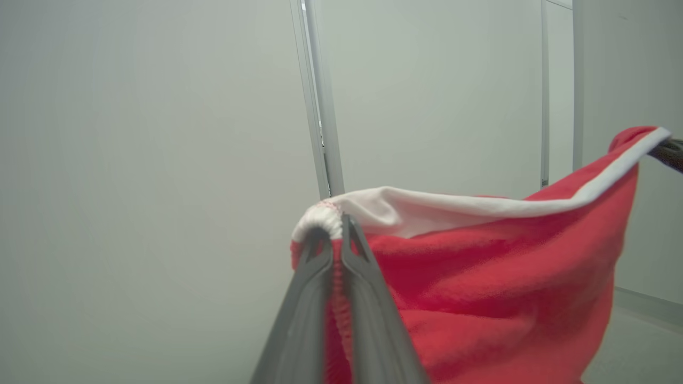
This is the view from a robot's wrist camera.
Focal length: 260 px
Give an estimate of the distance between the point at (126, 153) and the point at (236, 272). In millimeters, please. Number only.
331
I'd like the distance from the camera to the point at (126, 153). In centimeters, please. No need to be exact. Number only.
49
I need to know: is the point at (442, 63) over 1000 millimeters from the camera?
No
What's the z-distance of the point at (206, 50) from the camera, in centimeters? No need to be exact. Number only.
53
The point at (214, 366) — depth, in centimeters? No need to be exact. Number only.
61
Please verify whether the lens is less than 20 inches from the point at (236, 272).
No
